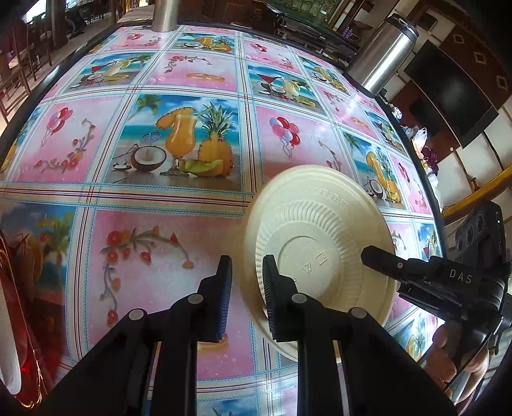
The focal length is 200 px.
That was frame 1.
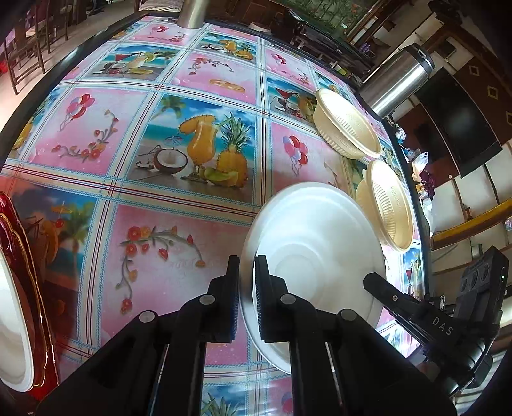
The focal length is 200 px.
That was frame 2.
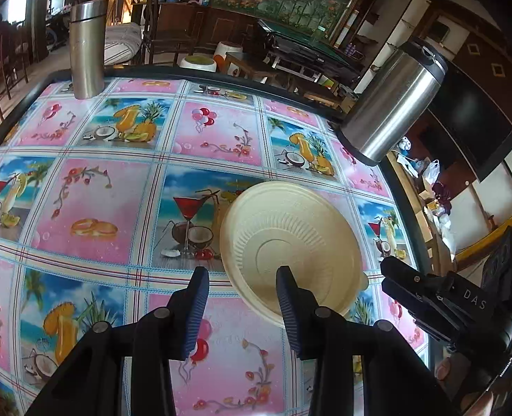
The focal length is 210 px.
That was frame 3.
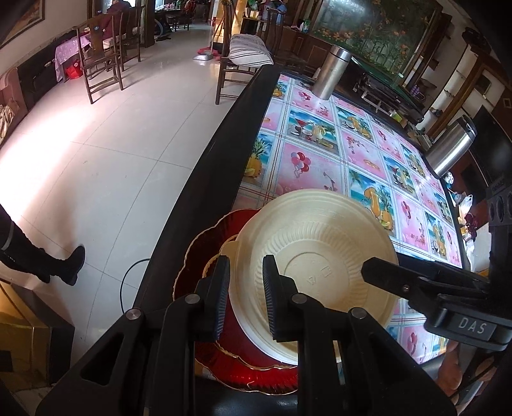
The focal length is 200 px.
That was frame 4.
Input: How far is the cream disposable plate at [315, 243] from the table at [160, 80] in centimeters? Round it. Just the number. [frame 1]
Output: 27
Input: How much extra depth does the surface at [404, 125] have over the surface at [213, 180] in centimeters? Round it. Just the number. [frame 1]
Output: 145
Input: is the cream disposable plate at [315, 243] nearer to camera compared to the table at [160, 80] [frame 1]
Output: Yes
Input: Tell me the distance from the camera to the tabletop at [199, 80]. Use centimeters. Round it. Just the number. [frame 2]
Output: 23
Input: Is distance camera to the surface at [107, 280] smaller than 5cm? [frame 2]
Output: No
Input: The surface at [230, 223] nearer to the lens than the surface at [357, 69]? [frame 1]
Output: Yes
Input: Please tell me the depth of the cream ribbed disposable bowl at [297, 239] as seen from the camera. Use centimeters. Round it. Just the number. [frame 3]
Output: 24
